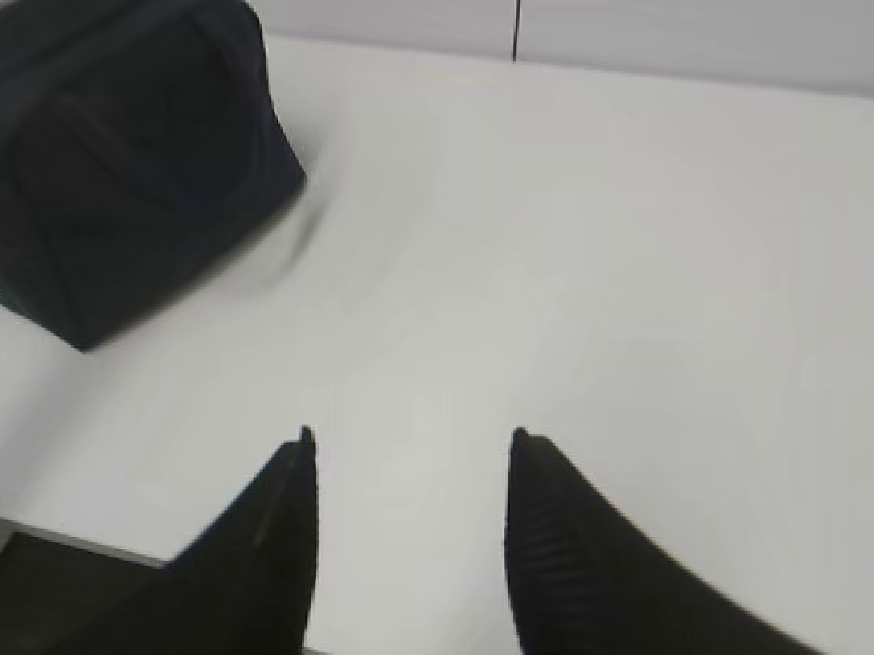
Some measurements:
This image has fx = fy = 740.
the lunch bag at column 88, row 150 lateral displacement from the fingertips (centimetres; positive means right): -18
fingers to the lunch bag at column 88, row 150 forward along the tool axis (centimetres): 33
